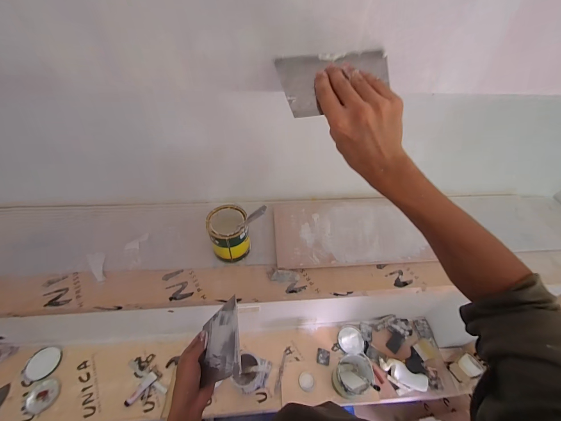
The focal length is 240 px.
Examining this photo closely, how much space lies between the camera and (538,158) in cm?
90.9

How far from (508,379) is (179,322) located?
1.74 metres

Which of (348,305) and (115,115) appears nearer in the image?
(115,115)

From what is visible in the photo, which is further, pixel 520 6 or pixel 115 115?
pixel 115 115

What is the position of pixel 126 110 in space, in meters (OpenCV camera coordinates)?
(-0.454, -0.294, 0.717)

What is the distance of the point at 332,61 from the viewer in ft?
1.03

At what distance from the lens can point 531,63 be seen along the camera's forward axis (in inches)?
13.59

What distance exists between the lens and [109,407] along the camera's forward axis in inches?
51.15

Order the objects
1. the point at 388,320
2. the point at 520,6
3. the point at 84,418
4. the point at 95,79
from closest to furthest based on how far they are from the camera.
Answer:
the point at 520,6, the point at 95,79, the point at 84,418, the point at 388,320

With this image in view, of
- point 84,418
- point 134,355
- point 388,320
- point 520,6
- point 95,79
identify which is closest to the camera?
point 520,6

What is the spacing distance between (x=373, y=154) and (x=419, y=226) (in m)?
0.12

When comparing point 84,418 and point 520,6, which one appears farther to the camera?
point 84,418

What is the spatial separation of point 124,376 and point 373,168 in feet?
5.96

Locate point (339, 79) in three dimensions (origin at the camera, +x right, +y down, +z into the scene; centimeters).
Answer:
(6.7, -14.9, 27.7)

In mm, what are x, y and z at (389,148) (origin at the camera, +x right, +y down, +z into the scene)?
(122, -69, 274)

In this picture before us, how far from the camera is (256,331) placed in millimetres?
1602

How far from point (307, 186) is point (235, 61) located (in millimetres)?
552

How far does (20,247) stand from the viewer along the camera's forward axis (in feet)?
2.33

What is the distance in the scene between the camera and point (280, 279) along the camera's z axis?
2.153 ft

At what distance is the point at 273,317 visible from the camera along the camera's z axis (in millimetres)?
1645

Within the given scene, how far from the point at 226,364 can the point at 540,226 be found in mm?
1073

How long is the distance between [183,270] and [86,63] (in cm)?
59.3

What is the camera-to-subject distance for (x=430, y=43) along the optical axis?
0.32m
